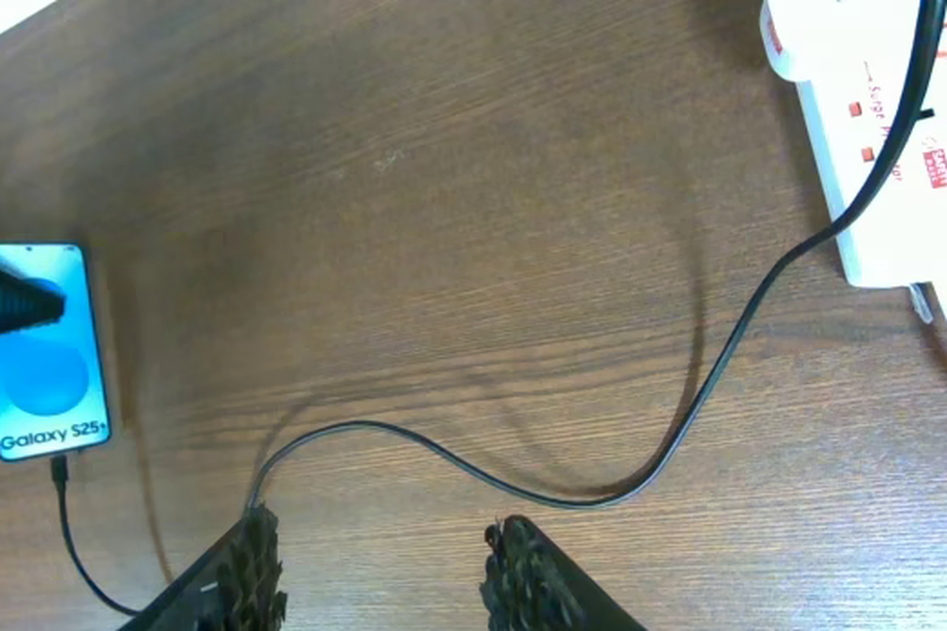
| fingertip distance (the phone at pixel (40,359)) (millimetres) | 420 |
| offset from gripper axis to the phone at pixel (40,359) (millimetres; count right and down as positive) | (-259, 130) |
